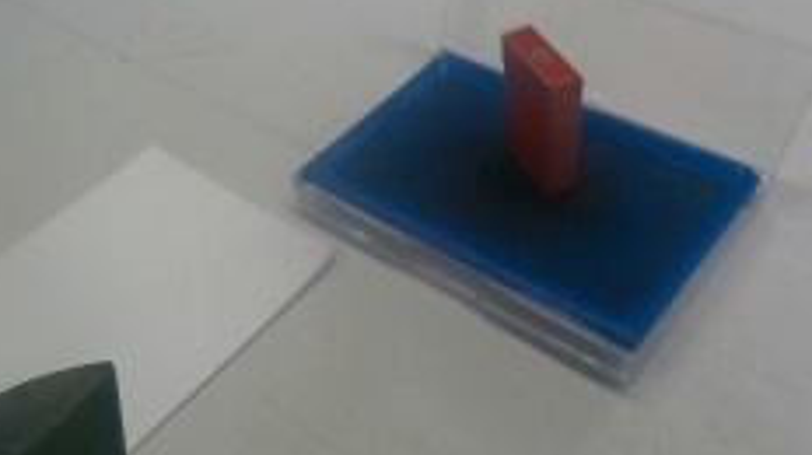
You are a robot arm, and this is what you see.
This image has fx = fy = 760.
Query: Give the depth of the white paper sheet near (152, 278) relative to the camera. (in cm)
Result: Around 26.4 cm.
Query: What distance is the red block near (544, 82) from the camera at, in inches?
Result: Around 8.6 in.
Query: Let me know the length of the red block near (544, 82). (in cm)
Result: Around 4.6 cm.
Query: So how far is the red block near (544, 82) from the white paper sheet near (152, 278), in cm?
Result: Around 14.7 cm.
